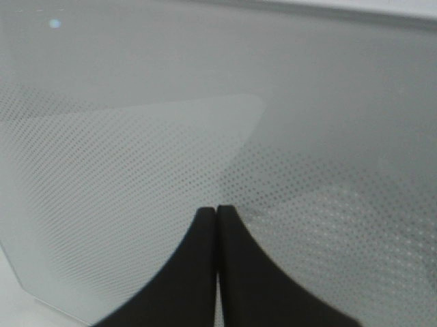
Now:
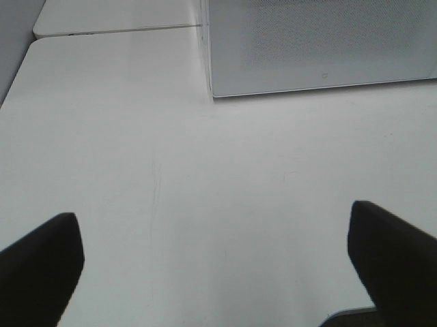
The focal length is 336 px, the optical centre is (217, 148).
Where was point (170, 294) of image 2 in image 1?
out of view
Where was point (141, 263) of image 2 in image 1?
out of view
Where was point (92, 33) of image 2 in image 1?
out of view
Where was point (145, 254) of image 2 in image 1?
out of view
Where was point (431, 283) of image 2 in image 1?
on the gripper
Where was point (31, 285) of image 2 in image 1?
on the gripper
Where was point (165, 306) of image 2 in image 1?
out of view
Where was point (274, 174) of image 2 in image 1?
out of view
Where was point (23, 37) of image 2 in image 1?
out of view
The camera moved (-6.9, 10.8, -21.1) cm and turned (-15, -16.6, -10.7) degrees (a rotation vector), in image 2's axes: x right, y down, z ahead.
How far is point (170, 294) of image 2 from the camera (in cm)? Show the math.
Match in image 1: out of view, so can't triangulate
Depth by eye ≈ 35.8 cm
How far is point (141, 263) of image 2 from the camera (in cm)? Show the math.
Match in image 1: out of view, so can't triangulate
Depth by eye ≈ 38.3 cm
